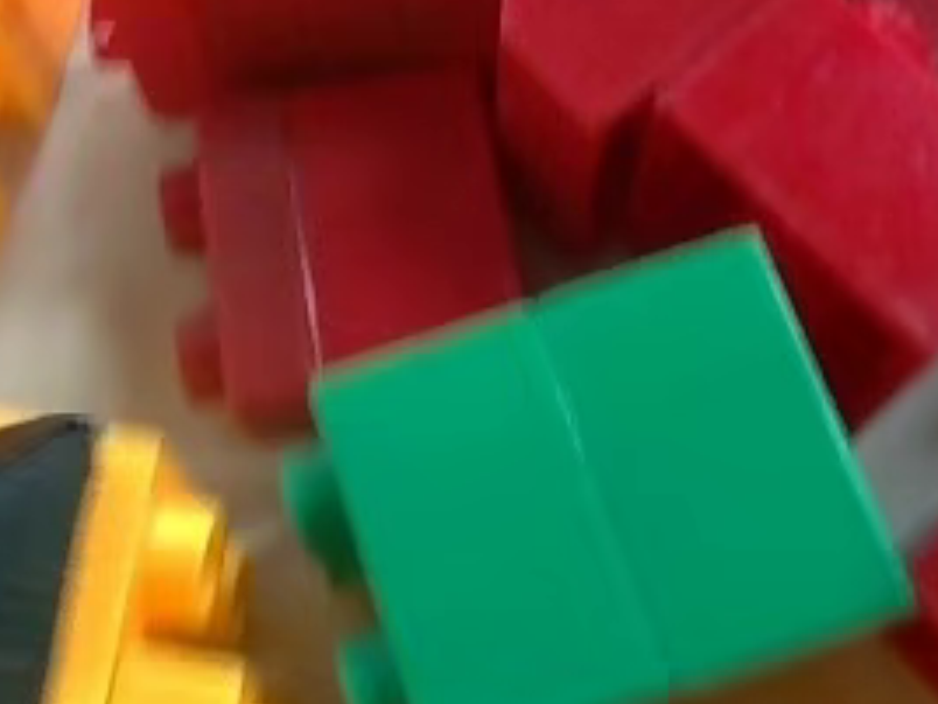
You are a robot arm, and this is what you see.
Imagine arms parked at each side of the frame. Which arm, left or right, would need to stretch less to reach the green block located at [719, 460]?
right

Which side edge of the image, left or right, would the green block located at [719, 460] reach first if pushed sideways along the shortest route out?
right

